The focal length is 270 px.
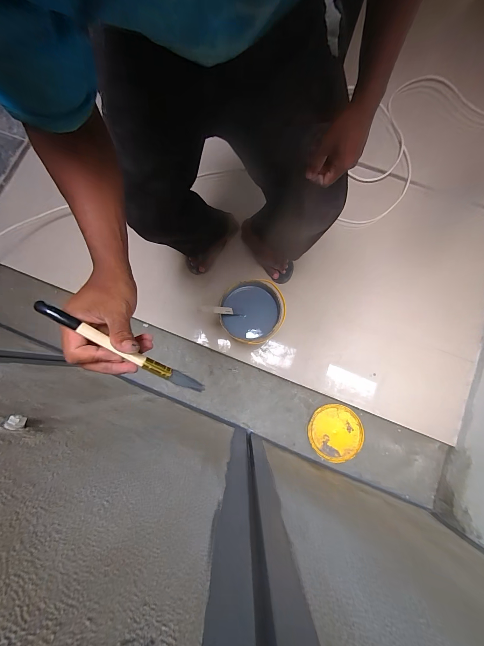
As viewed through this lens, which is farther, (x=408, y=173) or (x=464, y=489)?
(x=408, y=173)

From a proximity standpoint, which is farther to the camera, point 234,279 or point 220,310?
point 234,279

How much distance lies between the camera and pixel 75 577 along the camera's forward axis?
188 mm

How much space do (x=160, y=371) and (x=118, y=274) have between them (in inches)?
4.70

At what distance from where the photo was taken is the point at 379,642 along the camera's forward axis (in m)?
0.241

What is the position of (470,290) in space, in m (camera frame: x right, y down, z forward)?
(0.863, -0.121, 1.010)

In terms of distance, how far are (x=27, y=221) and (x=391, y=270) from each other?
1451 mm

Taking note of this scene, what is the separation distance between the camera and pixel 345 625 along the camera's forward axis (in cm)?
24.8

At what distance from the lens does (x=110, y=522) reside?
255 millimetres

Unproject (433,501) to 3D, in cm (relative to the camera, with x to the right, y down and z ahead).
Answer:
(63.4, 58.9, 88.6)

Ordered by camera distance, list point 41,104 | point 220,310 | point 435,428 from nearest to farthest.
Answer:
point 41,104
point 220,310
point 435,428

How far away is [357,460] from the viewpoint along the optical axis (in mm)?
925

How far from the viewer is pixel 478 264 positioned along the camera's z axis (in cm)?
103.7

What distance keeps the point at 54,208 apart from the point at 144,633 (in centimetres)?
143.5

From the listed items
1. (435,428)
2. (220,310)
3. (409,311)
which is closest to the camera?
(220,310)

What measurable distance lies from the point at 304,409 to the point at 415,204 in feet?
2.951

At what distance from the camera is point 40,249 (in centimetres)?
111.3

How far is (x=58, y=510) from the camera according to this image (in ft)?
0.794

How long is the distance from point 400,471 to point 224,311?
0.797 m

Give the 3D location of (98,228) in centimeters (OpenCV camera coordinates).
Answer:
(-16.9, -11.1, 31.6)

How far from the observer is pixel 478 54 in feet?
4.442

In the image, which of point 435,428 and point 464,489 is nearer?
point 464,489

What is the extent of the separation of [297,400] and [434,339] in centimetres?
52.8
